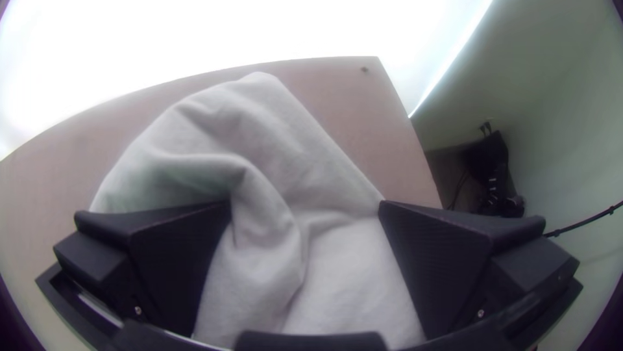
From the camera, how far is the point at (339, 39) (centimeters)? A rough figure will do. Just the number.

34

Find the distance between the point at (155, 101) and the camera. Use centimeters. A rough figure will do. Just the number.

15

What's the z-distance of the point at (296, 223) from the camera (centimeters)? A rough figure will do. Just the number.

9

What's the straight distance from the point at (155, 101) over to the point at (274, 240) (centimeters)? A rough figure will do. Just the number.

15

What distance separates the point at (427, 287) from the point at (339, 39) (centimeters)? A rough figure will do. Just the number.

37

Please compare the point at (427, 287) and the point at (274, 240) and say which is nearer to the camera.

point at (427, 287)

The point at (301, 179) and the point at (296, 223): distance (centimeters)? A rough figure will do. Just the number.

2

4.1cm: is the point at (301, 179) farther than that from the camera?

yes

